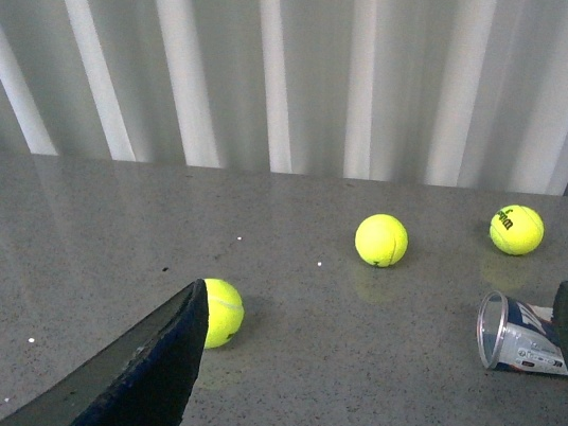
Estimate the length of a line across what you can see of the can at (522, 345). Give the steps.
Real size ≈ 6.3 cm
Edge pixels: (520, 370), (526, 303)
Size in pixels = √((526 − 520)² + (370 − 303)²) = 67 px
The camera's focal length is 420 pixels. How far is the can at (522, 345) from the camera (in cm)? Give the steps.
Depth = focal length × real size ÷ size in pixels = 420 × 6.3 ÷ 67 = 39.5 cm
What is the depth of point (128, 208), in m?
0.64
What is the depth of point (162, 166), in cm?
76.1
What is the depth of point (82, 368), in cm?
7.0
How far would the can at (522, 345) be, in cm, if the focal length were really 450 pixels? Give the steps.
Depth = focal length × real size ÷ size in pixels = 450 × 6.3 ÷ 67 = 42.3 cm
